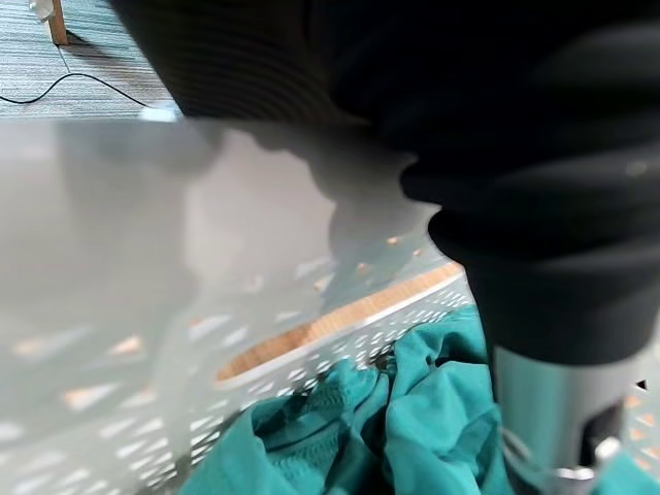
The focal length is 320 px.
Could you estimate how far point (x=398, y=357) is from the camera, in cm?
19.2 centimetres

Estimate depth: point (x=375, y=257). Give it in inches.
4.0 inches

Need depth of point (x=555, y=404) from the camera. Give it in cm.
6.8 centimetres

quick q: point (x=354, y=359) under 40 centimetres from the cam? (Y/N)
Y

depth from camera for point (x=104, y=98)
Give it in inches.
31.5 inches

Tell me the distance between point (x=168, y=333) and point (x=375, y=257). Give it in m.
0.061 metres

